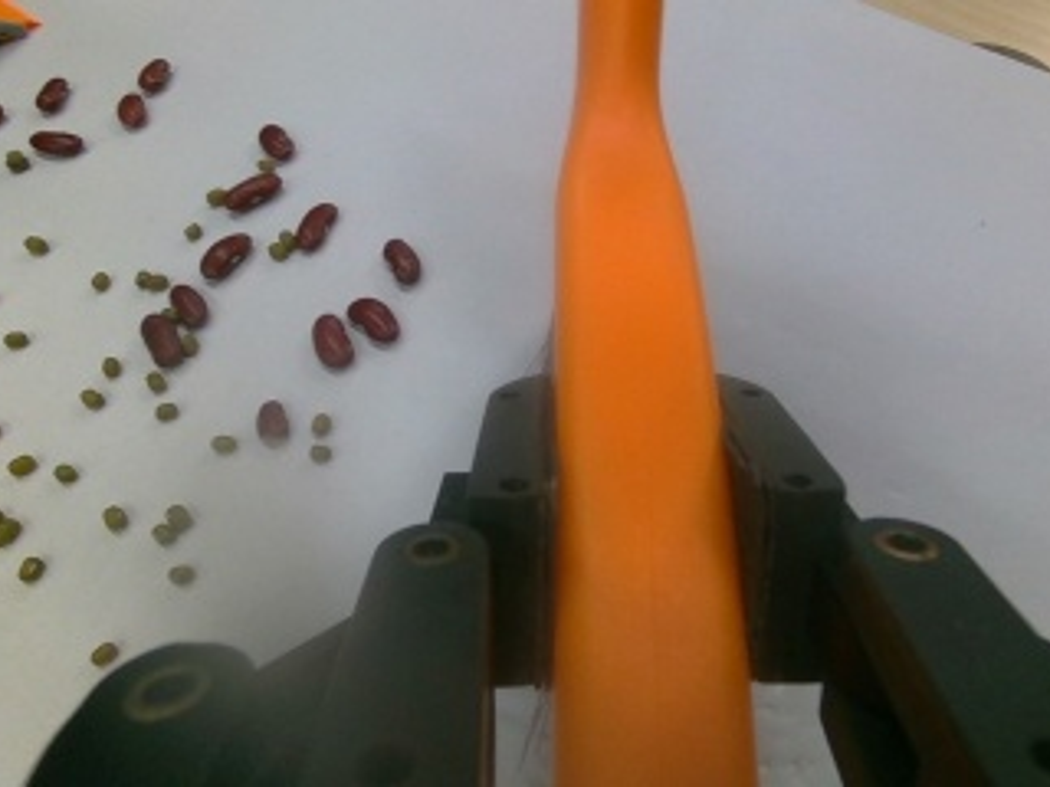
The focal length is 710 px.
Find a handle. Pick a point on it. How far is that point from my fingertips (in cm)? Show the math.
Where the fingertips would meet: at (615, 446), depth: about 11.2 cm
Handle: at (638, 408), depth: about 8.7 cm
Forward = object depth - fingertip depth = 8.7 - 11.2 = -2.5 cm
Right of the fingertips: about 0.1 cm
Down from the fingertips: about -0.6 cm
Straight-line distance = sqrt(forward^2 + right^2 + down^2) = sqrt((-2.5)^2 + 0.1^2 + (-0.6)^2) = 2.6 cm
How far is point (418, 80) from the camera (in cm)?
23.6
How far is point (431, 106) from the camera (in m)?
0.229
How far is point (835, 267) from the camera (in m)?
0.195
